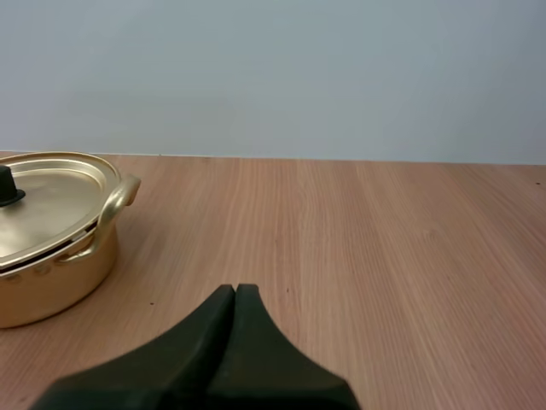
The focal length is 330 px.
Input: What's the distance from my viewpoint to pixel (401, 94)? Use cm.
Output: 43.0 cm
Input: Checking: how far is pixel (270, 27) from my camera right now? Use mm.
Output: 389 mm
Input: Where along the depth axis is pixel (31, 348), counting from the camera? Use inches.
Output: 9.3 in
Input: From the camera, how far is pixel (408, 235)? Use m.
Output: 0.346 m
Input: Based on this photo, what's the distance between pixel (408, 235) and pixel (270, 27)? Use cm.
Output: 28.6 cm
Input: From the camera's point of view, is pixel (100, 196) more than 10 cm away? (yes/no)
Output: yes
